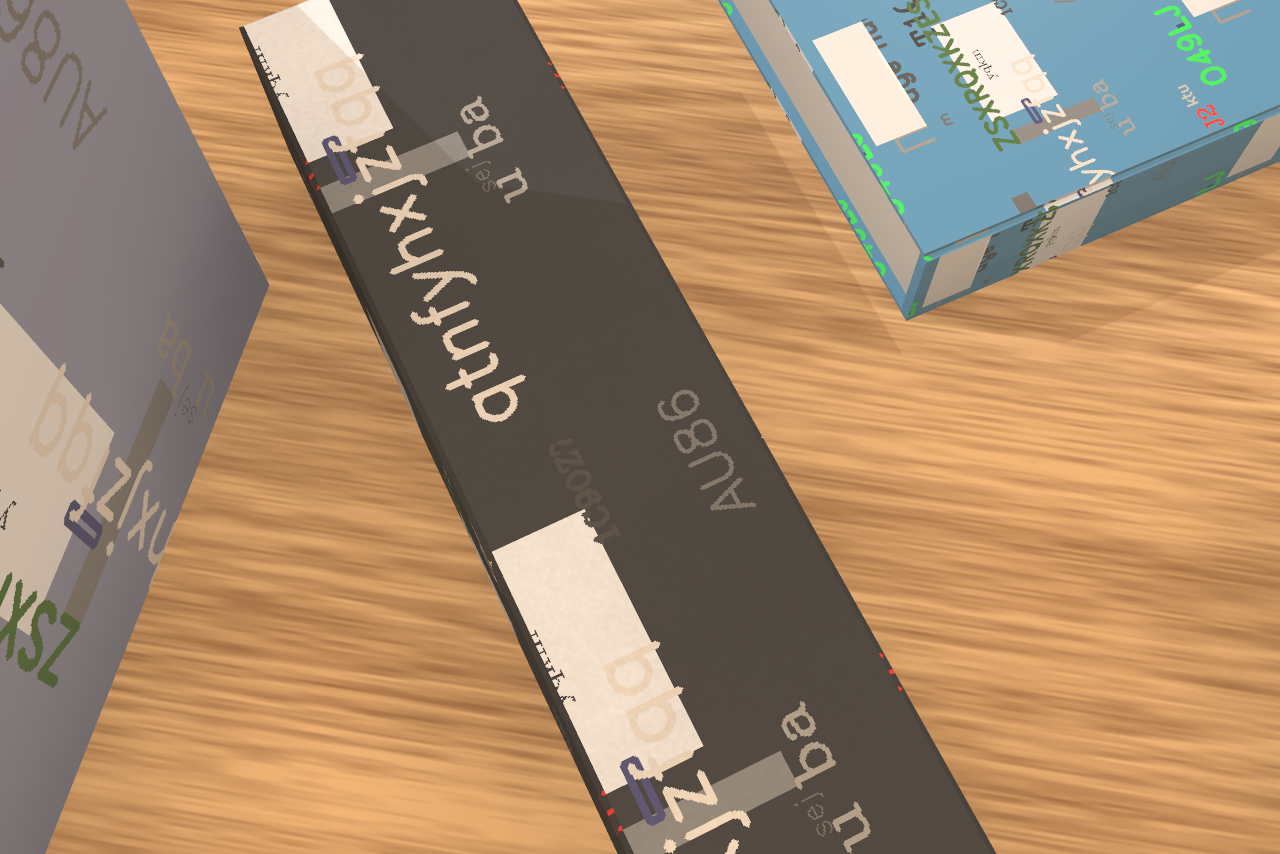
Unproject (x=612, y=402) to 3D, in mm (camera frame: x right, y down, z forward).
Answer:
(-4, -3, 207)

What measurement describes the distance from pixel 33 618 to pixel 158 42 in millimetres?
122

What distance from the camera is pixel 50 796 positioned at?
0.710 ft

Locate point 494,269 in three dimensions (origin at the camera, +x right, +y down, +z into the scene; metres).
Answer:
(-0.021, -0.023, 0.215)

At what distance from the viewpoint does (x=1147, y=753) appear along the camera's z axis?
22.4 centimetres

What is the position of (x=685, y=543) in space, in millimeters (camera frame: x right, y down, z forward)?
(6, 15, 199)

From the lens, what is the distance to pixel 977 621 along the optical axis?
232mm

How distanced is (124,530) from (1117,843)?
152 mm

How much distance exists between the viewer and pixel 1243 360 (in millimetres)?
248

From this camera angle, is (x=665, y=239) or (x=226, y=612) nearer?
(x=226, y=612)

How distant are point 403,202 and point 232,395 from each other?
0.05 metres

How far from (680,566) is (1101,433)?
85 mm

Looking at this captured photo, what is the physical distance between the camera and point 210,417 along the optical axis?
0.796 feet

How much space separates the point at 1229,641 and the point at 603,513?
0.10 m

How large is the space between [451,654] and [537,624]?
0.04m

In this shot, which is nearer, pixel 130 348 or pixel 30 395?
pixel 30 395

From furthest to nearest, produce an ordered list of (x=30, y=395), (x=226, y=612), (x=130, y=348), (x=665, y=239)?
1. (x=665, y=239)
2. (x=226, y=612)
3. (x=130, y=348)
4. (x=30, y=395)

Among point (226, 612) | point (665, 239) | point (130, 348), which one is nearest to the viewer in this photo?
point (130, 348)

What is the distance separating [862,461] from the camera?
0.794 feet

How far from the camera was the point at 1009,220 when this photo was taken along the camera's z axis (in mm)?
235

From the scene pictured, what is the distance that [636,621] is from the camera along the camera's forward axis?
19.5 cm

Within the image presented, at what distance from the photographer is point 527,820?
0.22 m
